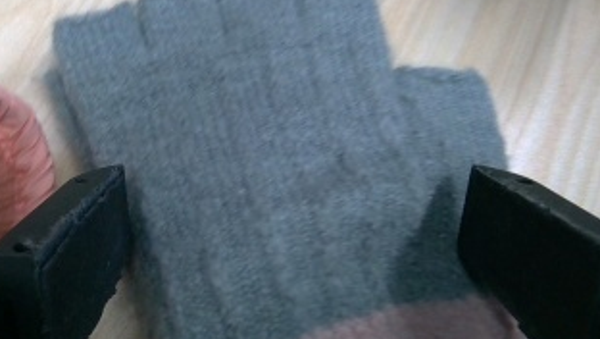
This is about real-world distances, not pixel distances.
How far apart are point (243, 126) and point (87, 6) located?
0.077m

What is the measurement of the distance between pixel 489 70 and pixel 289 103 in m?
0.082

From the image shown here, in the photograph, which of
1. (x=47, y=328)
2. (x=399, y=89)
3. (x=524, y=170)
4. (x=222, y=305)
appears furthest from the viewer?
(x=524, y=170)

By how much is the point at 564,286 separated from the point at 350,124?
51 mm

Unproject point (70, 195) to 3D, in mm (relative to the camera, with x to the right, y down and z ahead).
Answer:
(-42, 5, 72)

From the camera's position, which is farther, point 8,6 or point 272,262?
point 8,6

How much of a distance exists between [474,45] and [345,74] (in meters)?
0.067

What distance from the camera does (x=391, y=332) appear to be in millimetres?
88

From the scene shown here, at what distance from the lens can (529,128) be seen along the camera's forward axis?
141 mm

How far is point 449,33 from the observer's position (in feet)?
0.484

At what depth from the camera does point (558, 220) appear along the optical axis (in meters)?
0.071

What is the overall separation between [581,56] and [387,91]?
9.2 cm

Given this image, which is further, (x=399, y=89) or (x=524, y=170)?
(x=524, y=170)

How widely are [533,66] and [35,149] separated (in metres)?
0.156

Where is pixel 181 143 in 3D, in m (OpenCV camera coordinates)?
(-0.026, -0.006, 0.090)

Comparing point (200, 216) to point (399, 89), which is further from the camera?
point (399, 89)

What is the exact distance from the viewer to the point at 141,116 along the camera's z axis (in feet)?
0.298

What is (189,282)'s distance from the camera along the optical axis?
3.22 inches

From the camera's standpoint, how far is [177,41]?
0.099 meters

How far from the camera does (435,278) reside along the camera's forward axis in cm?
9.4

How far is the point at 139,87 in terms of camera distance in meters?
0.093

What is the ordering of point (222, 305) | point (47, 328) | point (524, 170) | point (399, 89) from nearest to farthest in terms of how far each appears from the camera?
point (47, 328)
point (222, 305)
point (399, 89)
point (524, 170)

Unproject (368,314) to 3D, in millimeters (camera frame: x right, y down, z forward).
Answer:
(14, 30, 88)
